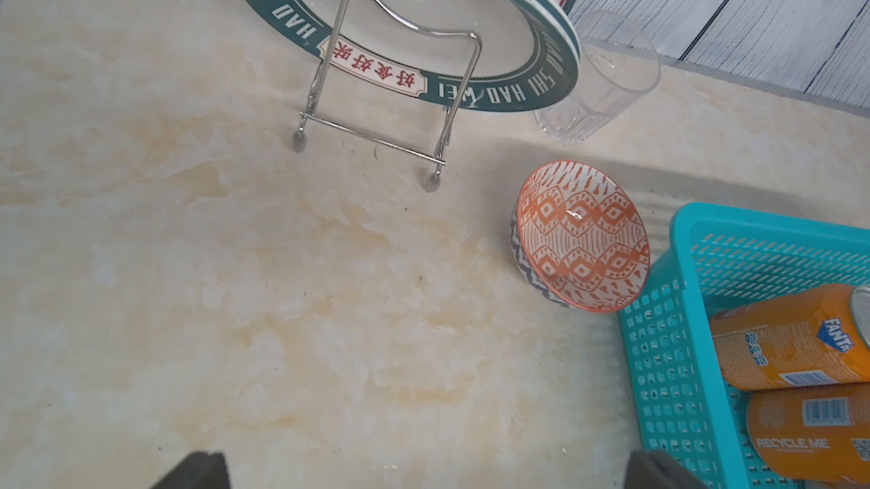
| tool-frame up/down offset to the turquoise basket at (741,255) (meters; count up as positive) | -0.094 |
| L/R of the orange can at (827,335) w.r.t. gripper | right |
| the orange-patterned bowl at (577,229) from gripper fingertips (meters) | 0.316 |
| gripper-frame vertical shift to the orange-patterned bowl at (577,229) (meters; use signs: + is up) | -0.091 |
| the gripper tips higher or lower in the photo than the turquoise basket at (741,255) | lower |
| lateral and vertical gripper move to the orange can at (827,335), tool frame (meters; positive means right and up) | [+0.284, -0.114] |
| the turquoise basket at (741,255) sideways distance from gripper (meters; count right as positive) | +0.261 |
